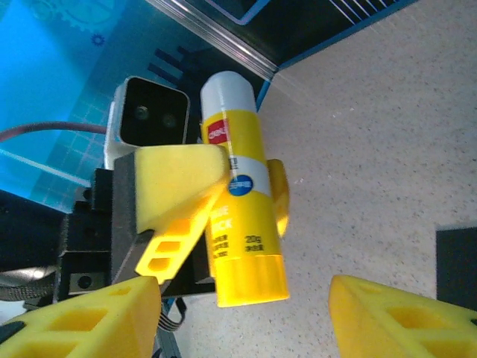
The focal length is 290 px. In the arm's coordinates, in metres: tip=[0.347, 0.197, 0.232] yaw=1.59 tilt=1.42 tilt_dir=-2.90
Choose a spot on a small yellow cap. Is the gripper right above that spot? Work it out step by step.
Small yellow cap: pixel (250, 280)
Where the gripper would land: (243, 290)
Error right in the picture ≈ 0.005 m
Error up in the picture ≈ 0.001 m
Picture right, in the arm's axes = (cos(yaw), sin(yaw)) = (cos(1.59), sin(1.59)) = (-0.019, 1.000)
Picture up, in the arm's axes = (-sin(yaw), cos(yaw)) = (-1.000, -0.019)
Move = error right * picture right + error up * picture up = 0.005 * (-0.019, 1.000) + 0.001 * (-1.000, -0.019) = (-0.001, 0.005) m
Goal = tip + move = (0.347, 0.197) + (-0.001, 0.005) = (0.346, 0.202) m
Length of the move = sqrt((-0.001)^2 + 0.005^2) = 0.005 m
Lined up (within 0.02 m)? 0.005 < 0.02, so yes
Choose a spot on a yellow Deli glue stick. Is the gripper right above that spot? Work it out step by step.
Yellow Deli glue stick: pixel (242, 234)
Where the gripper would land: (243, 290)
Error right in the picture ≈ 0.008 m
Error up in the picture ≈ 0.014 m
Picture right, in the arm's axes = (cos(yaw), sin(yaw)) = (cos(1.59), sin(1.59)) = (-0.019, 1.000)
Picture up, in the arm's axes = (-sin(yaw), cos(yaw)) = (-1.000, -0.019)
Move = error right * picture right + error up * picture up = 0.008 * (-0.019, 1.000) + 0.014 * (-1.000, -0.019) = (-0.014, 0.008) m
Goal = tip + move = (0.347, 0.197) + (-0.014, 0.008) = (0.333, 0.205) m
Length of the move = sqrt((-0.014)^2 + 0.008^2) = 0.016 m
Lined up (within 0.02 m)? 0.016 < 0.02, so yes
